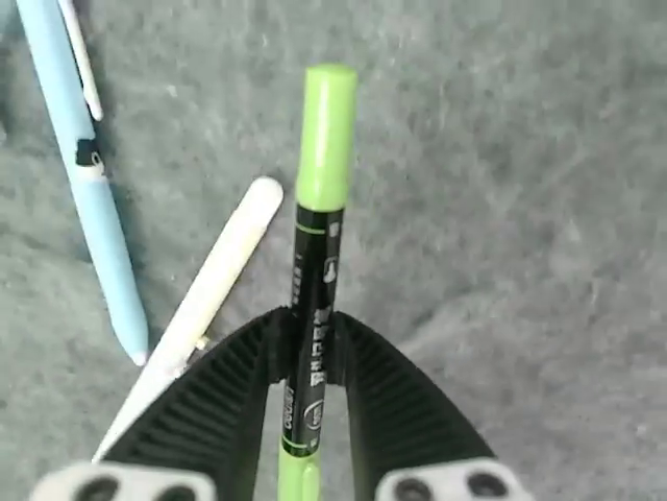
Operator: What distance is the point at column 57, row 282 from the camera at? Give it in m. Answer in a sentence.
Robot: The point at column 57, row 282 has a depth from the camera of 0.168 meters.
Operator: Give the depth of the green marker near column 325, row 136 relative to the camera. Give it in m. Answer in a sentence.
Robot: The camera sees the green marker near column 325, row 136 at a depth of 0.099 meters.
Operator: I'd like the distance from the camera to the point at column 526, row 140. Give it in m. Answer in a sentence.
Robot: The point at column 526, row 140 appears at a camera distance of 0.155 meters.
